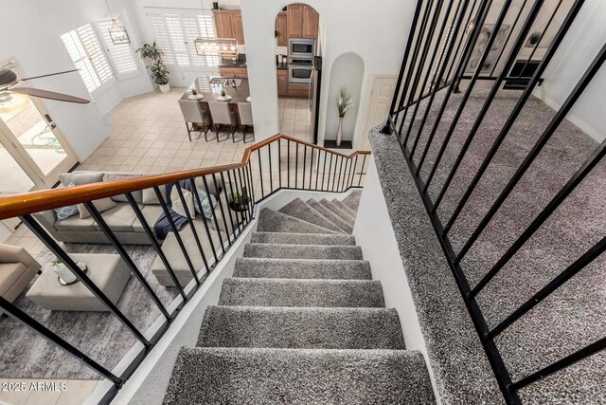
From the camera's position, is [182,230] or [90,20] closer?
[182,230]

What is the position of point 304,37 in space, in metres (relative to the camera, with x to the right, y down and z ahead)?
(0.04, -4.29, 7.16)

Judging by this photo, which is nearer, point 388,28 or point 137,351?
point 137,351

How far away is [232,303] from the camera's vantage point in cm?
167

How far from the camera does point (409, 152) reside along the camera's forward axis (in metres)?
1.54

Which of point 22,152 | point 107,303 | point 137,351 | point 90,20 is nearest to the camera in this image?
point 107,303

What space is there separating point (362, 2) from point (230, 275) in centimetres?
382

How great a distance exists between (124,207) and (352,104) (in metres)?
4.17

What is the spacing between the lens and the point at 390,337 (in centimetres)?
133

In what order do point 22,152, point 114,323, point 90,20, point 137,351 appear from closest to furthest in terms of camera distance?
point 137,351
point 114,323
point 22,152
point 90,20

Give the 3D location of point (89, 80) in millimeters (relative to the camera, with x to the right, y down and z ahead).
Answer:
(-5020, -2872, 6473)

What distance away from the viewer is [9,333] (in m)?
2.74

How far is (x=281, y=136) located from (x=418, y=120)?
150 cm

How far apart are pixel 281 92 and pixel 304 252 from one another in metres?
7.01

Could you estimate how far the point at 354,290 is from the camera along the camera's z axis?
1.70 m

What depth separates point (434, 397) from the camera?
3.27 ft

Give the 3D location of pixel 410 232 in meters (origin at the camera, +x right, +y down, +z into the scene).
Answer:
(0.46, 0.13, 1.18)

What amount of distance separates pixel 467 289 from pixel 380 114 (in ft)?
14.2

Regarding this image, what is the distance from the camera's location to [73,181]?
4.04 metres

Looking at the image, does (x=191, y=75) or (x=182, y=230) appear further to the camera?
(x=191, y=75)

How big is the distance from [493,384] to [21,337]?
3.94m

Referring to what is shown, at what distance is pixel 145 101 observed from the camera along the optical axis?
789cm

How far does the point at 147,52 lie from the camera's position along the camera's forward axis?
784cm
